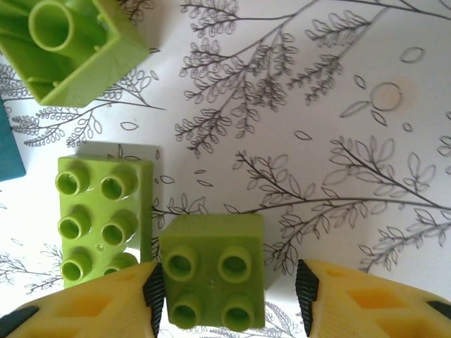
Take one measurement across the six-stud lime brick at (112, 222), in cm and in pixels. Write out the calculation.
Physical size ≈ 3.1 cm
Opposite edges: (58, 222), (151, 222)
Size in the image = 151 − 58 = 93 px
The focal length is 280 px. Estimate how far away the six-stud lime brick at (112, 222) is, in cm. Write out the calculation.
Depth = focal length × physical size ÷ size in the image = 280 × 3.1 ÷ 93 = 9.3 cm
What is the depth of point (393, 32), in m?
0.082
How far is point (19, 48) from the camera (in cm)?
7.8
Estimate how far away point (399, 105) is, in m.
0.085
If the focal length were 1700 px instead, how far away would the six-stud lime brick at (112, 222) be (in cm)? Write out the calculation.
Depth = focal length × physical size ÷ size in the image = 1700 × 3.1 ÷ 93 = 56.7 cm
